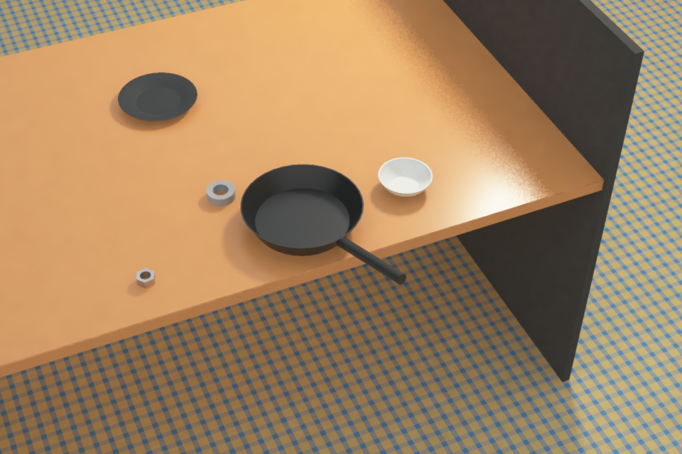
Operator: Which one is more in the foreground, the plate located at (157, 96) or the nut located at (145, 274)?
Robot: nut
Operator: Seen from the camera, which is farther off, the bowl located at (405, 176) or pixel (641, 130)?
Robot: pixel (641, 130)
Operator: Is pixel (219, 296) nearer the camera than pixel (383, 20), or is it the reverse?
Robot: pixel (219, 296)
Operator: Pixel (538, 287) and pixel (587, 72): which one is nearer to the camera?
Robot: pixel (587, 72)
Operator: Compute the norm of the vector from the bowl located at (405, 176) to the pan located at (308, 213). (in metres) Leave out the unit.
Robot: 0.23
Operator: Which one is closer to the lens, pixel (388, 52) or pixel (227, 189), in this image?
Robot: pixel (227, 189)
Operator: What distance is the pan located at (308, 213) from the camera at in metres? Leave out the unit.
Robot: 2.34
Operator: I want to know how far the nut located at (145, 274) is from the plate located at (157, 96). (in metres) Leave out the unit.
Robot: 0.55
